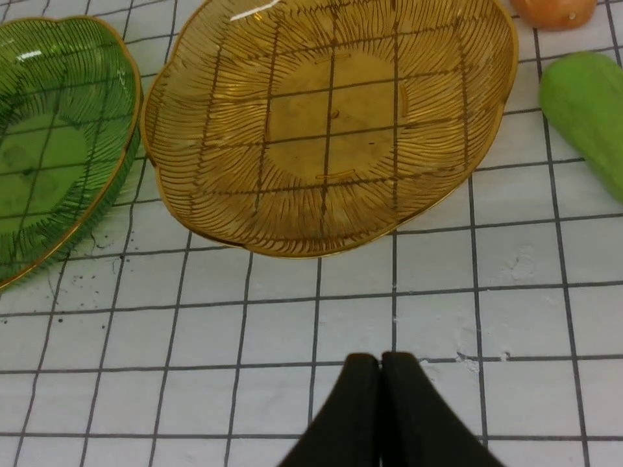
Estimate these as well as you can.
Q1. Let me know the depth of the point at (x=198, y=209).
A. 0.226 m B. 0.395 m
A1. B.

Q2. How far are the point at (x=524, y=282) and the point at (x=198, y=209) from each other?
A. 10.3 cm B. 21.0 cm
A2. B.

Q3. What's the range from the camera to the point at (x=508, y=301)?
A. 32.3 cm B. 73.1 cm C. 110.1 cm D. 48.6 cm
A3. A.

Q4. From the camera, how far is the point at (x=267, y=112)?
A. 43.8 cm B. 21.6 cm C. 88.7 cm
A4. A.

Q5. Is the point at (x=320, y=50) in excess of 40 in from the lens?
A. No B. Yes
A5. A.

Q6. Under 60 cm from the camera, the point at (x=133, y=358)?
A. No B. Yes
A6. B.

